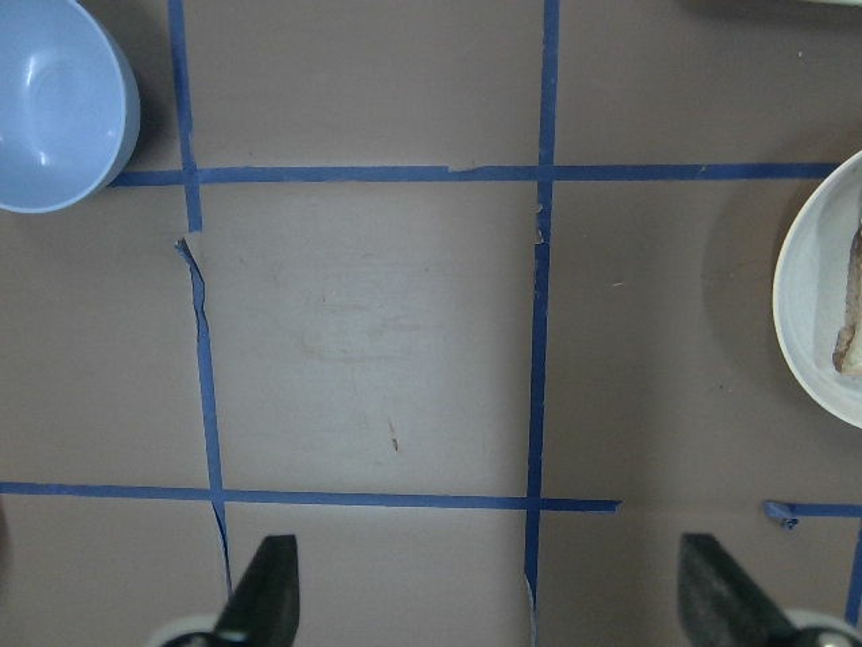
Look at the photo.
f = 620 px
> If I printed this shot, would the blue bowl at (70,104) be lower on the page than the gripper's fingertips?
no
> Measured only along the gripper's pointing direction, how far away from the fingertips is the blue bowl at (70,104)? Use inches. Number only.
10.7
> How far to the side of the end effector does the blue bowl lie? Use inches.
10.1 left
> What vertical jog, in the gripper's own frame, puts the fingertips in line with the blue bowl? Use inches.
6.9 up
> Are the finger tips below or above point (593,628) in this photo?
above
